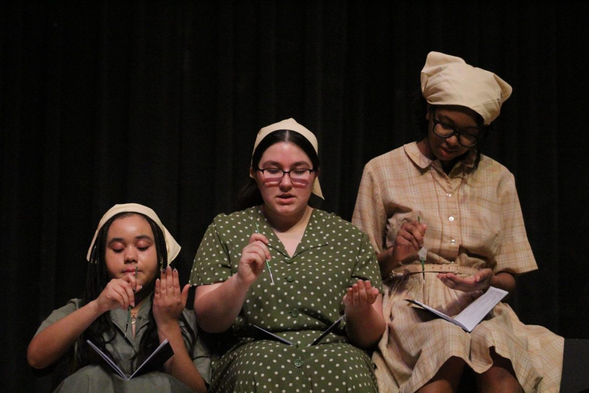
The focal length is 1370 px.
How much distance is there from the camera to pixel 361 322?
15.8 feet

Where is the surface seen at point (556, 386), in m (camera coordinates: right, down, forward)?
(0.87, 0.63, 4.57)

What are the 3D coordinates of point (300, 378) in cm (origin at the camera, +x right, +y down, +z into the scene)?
(2, 57, 430)

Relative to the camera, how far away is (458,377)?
4559mm

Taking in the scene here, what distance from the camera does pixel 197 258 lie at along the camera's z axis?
5.11 m

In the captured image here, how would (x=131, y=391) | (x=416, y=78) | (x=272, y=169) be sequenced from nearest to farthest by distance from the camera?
1. (x=131, y=391)
2. (x=272, y=169)
3. (x=416, y=78)

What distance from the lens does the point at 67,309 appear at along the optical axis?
5.02 m

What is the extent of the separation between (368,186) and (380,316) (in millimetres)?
844

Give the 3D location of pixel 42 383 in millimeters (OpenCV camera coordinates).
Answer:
(-1147, 854, 6270)

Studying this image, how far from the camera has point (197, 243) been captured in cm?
644

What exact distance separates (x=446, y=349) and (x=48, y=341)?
4.43ft

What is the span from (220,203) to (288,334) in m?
1.74

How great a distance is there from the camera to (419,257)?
539cm

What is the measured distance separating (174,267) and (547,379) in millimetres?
2303

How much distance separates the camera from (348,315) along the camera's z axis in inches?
188

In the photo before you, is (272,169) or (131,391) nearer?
(131,391)

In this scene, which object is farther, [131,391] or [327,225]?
[327,225]

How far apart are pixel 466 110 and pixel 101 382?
1.82 metres

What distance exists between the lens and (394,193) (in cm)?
550

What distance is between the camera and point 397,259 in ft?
17.1

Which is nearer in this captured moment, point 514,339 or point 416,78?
point 514,339

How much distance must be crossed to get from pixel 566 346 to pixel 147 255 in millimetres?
1562

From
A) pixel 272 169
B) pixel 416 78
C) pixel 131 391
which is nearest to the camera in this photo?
pixel 131 391
